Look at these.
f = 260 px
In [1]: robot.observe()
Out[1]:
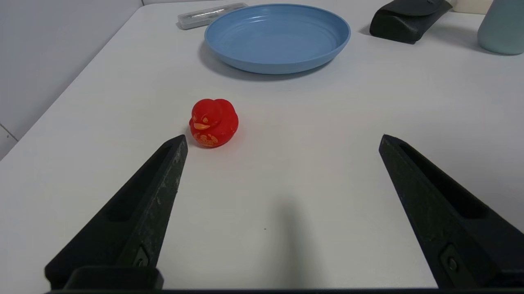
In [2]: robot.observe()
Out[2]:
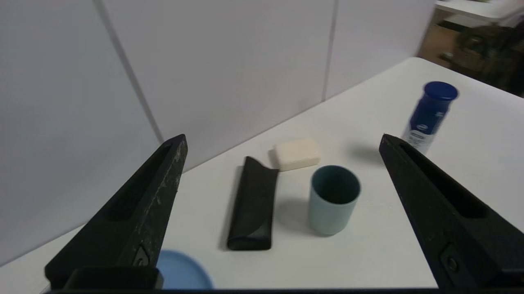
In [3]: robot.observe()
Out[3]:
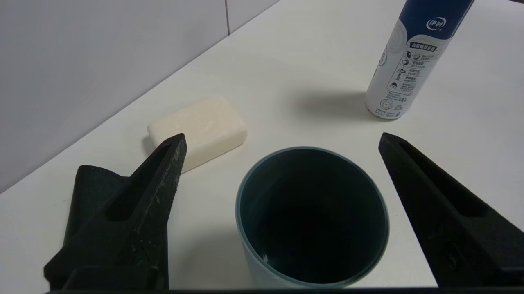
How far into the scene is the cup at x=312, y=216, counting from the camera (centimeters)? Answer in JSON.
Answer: {"estimate_cm": 17.2}
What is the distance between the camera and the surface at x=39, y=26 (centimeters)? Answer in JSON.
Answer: {"estimate_cm": 21.7}
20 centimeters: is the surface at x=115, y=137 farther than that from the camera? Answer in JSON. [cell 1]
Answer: {"estimate": true}
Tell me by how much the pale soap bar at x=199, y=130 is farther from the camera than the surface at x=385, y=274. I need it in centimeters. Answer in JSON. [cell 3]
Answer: {"estimate_cm": 5.7}
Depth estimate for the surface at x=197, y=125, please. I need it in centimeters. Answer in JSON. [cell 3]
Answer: {"estimate_cm": 26.6}
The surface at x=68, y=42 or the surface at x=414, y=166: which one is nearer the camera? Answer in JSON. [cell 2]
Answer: {"estimate": "surface at x=414, y=166"}
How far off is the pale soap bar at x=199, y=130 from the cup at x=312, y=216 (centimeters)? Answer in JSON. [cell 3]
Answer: {"estimate_cm": 14.4}
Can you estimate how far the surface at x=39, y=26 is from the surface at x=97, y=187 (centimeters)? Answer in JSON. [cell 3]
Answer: {"estimate_cm": 14.3}
